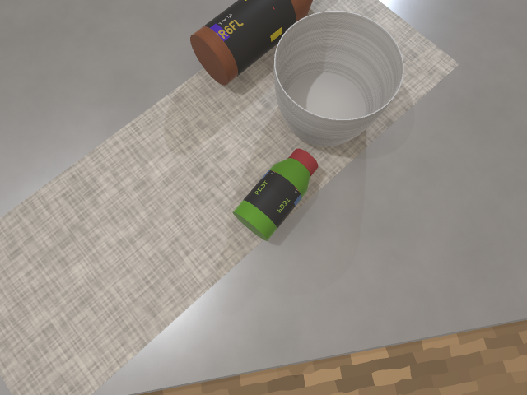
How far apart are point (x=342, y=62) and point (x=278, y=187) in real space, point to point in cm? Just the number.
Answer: 17.5
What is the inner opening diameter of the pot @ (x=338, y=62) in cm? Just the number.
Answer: 11.7
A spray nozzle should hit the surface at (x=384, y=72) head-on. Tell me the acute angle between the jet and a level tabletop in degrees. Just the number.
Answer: 6
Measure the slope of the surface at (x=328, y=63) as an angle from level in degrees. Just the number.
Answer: 74
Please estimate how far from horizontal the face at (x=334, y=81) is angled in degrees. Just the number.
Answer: 0
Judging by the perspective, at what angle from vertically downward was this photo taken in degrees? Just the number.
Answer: 16
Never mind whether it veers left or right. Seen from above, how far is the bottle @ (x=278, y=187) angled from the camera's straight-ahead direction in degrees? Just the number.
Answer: 40
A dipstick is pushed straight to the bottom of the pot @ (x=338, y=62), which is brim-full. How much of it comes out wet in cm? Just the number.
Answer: 7.7
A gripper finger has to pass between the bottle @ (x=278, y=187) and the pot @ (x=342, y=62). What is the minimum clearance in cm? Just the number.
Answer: 1.6
